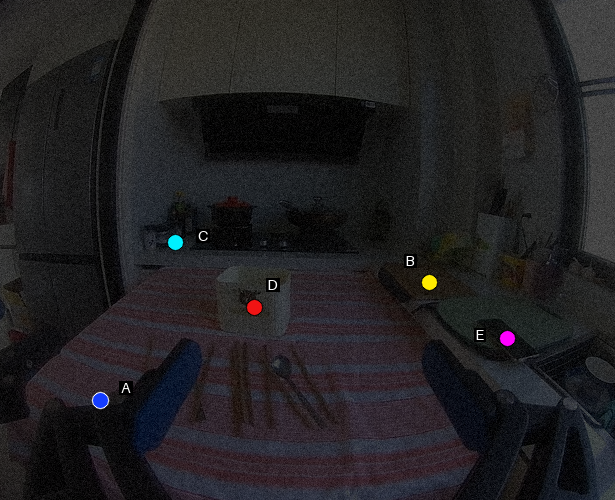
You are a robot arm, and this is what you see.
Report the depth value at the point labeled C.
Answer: The camera's distance to the point labeled C comes out to 122.1 cm.
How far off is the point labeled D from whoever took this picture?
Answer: The point labeled D has a depth from the camera of 56.7 cm.
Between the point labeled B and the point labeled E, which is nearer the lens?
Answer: Of the point labeled E and the point labeled B, the lower depth value goes to the point labeled E.
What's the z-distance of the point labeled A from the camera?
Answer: The point labeled A lies at roughly 29.3 cm from the camera.
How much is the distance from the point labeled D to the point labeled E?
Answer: The point labeled D and the point labeled E are 54.3 cm apart.
